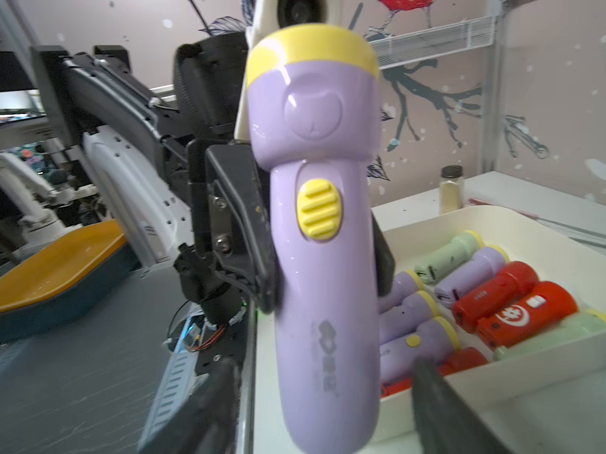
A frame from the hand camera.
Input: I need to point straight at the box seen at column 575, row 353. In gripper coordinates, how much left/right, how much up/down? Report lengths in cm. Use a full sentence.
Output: It's 23.2 cm right and 11.7 cm down in the gripper's frame.
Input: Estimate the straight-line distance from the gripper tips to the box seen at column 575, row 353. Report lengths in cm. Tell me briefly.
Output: 27.8 cm away.
